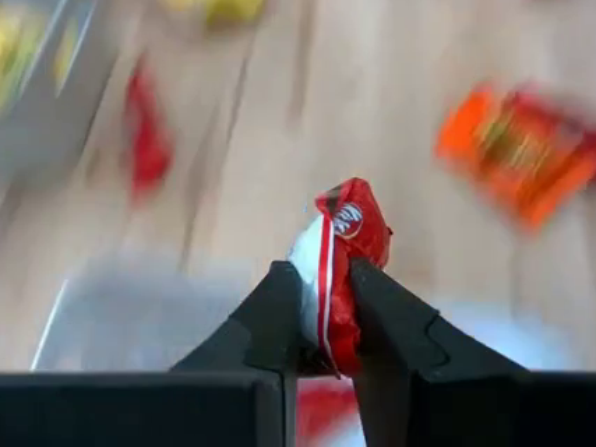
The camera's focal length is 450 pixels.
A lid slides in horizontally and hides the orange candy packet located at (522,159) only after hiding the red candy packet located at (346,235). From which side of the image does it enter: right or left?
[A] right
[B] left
B

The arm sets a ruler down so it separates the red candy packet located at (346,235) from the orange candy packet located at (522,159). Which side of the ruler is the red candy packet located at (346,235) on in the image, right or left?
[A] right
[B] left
B

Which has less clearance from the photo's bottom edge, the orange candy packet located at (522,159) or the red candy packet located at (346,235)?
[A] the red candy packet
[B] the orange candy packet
A

